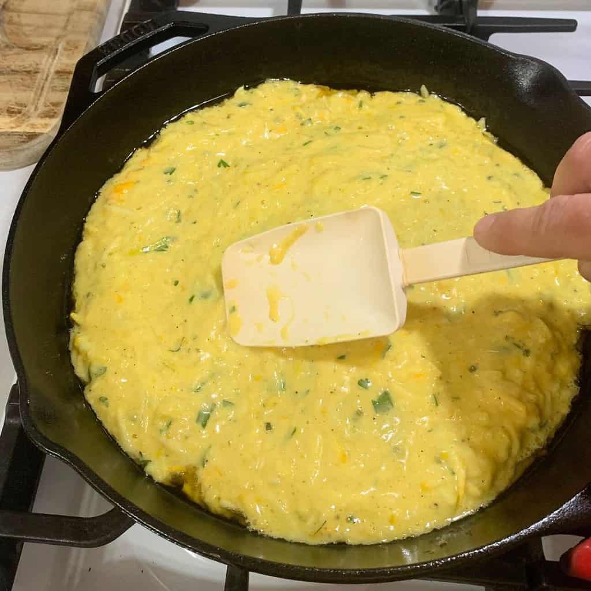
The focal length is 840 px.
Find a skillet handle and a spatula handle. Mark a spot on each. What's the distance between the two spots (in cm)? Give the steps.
Skillet handle: pixel (131, 48), depth ≈ 50.3 cm
Spatula handle: pixel (456, 261), depth ≈ 39.5 cm
Offset in the image plane ≈ 21.8 cm
Depth offset = 50.3 - 39.5 = 10.8 cm
Total distance = √(offset in the image plane² + depth offset²) = √(21.8² + 10.8²) = 24.3 cm
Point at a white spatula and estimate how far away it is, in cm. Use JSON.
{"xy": [337, 277], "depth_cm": 44.2}
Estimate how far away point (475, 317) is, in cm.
45.7
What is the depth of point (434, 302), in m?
0.460
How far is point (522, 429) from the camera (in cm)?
43.5
